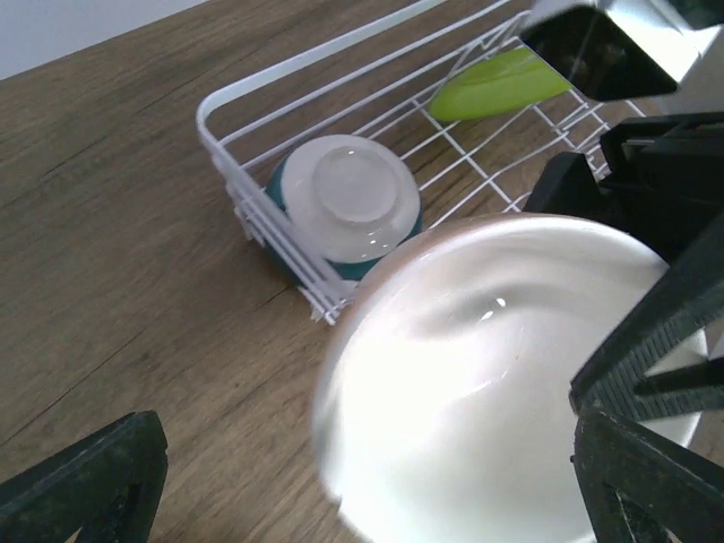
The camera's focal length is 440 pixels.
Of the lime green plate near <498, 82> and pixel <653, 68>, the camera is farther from the lime green plate near <498, 82>.
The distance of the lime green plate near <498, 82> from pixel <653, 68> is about 22.5 centimetres.
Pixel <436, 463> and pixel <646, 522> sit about 8.9 centimetres from each other.
